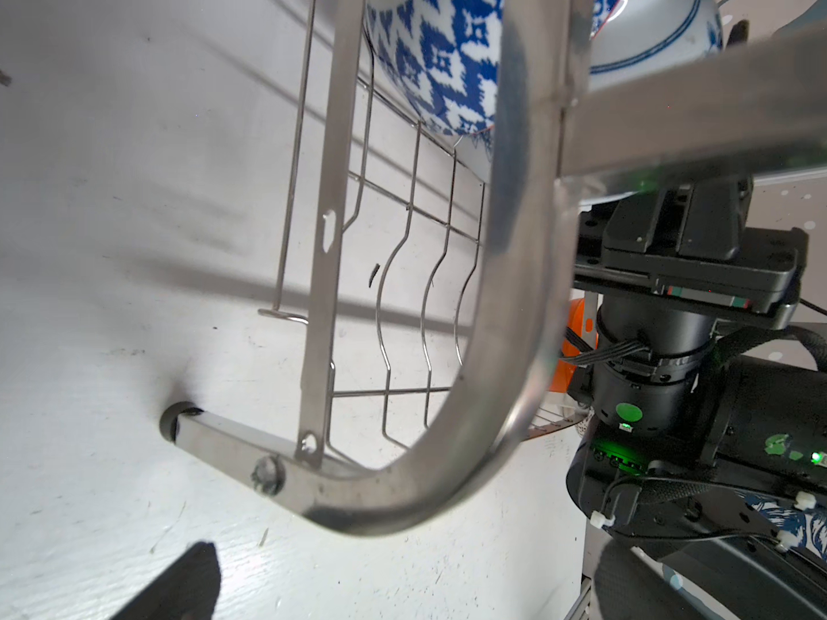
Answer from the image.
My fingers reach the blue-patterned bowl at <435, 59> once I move 0.012 m right, 0.108 m up and 0.098 m forward.
